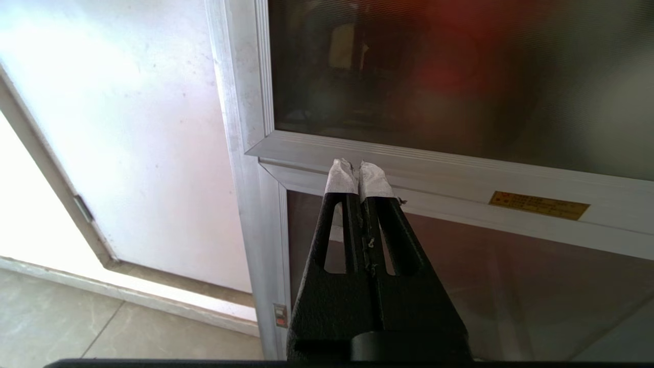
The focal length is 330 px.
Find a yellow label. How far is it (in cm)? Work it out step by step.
Pixel: (539, 204)
Endpoints: (490, 199), (584, 212)
Size in the image = √((584 − 490)² + (212 − 199)²) = 95 px
Real size ≈ 8.7 cm
Depth = focal length × real size ÷ size in the image = 330 × 8.7 ÷ 95 = 30.2 cm
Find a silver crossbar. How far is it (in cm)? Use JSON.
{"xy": [460, 174], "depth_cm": 31.9}
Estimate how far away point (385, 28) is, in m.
0.27
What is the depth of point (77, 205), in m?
0.92
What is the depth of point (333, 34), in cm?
28.3
